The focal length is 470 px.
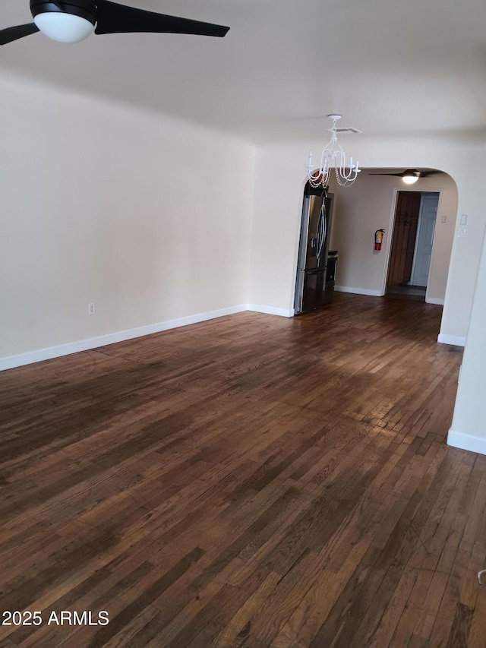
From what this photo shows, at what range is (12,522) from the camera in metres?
2.16

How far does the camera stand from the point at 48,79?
3.78 meters

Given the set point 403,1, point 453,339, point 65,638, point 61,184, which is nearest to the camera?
point 65,638

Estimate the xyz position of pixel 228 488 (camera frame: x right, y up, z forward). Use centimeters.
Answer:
(-8, -87, 249)

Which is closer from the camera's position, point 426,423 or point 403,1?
point 403,1

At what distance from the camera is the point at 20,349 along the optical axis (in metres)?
4.20

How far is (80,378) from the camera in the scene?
4004mm

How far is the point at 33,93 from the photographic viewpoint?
155 inches

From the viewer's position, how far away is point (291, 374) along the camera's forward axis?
4379mm

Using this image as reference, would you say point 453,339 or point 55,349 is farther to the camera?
point 453,339

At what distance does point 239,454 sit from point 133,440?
69 centimetres

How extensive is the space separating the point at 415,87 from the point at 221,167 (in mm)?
3193

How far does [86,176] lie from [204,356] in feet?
6.86

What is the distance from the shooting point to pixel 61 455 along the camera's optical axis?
109 inches

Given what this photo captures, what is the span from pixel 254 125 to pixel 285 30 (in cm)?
275

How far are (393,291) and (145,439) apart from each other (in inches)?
316

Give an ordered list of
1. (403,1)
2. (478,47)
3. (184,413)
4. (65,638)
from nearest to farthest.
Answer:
(65,638) → (403,1) → (478,47) → (184,413)

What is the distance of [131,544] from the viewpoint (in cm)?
205

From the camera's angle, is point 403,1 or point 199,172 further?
point 199,172

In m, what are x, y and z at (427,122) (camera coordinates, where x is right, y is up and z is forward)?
(1.77, 1.93, 4.51)

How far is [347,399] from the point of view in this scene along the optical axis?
3.83m

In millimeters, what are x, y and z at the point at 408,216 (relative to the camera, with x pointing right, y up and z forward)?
(3543, 2297, 10070)

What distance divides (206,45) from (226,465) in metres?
2.48
